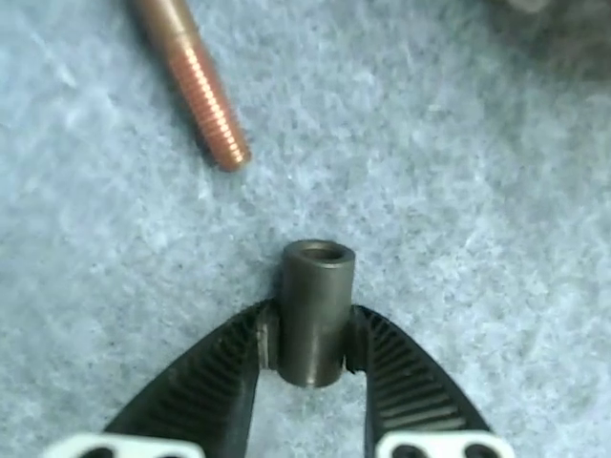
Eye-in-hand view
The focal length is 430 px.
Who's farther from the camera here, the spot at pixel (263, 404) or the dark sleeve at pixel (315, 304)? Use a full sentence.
Ranking the spot at pixel (263, 404) and the dark sleeve at pixel (315, 304) by depth, the farther comes out as the spot at pixel (263, 404).
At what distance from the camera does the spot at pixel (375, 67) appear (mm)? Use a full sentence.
The spot at pixel (375, 67) has a depth from the camera of 100 millimeters.
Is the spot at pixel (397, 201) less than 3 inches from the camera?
no
